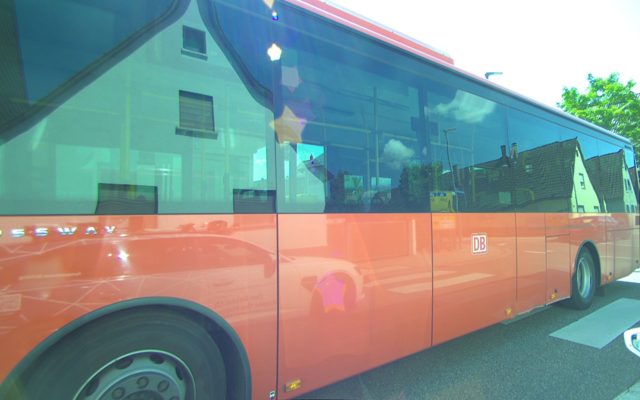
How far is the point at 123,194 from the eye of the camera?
1.57 metres

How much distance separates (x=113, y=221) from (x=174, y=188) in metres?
0.33

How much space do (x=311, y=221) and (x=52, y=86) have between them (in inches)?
117

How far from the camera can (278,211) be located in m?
2.07

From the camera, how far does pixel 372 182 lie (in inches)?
102

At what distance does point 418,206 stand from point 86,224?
231cm

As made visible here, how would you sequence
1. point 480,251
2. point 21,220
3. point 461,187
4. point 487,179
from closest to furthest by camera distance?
1. point 21,220
2. point 461,187
3. point 480,251
4. point 487,179

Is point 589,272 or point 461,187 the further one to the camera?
point 589,272

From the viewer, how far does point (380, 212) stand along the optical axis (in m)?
2.64

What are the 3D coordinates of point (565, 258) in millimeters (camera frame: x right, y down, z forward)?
(3412, 751, 4608)

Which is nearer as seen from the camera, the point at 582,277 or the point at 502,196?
the point at 502,196

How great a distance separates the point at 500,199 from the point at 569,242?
6.32 feet

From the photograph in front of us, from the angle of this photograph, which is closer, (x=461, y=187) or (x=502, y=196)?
(x=461, y=187)

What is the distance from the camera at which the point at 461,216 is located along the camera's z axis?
3209mm

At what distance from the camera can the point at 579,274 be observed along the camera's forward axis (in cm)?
536

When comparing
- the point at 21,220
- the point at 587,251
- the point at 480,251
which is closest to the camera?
the point at 21,220

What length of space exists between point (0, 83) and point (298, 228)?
3132 millimetres

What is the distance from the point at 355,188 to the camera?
243 cm

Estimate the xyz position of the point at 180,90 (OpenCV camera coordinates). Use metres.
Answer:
(-0.73, -0.55, 1.68)

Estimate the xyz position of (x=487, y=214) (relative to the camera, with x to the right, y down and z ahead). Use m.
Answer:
(1.77, 0.13, 3.51)

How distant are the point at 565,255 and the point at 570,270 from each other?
280 millimetres

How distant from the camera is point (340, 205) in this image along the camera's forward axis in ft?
7.69

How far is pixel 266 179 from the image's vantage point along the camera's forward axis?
2043 mm
